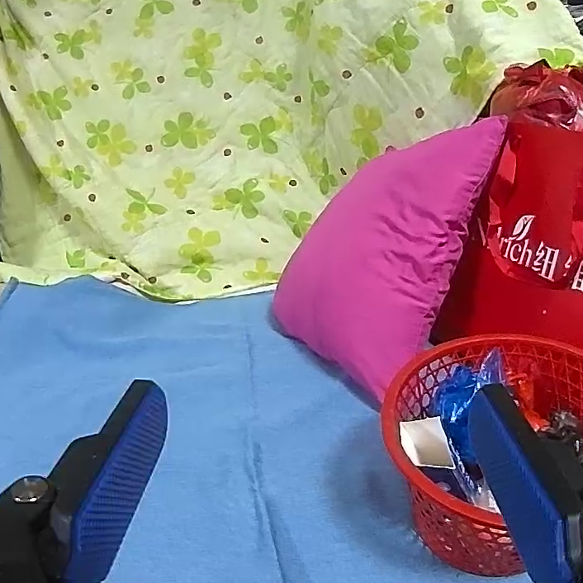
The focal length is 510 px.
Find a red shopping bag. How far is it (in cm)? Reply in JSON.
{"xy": [577, 250], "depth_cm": 49.0}
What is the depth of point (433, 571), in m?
0.38
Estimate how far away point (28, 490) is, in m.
0.08
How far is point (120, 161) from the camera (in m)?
1.19
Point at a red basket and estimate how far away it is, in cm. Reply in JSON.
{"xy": [563, 376], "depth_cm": 46.5}
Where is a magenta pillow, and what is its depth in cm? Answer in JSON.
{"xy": [362, 291], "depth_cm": 63.8}
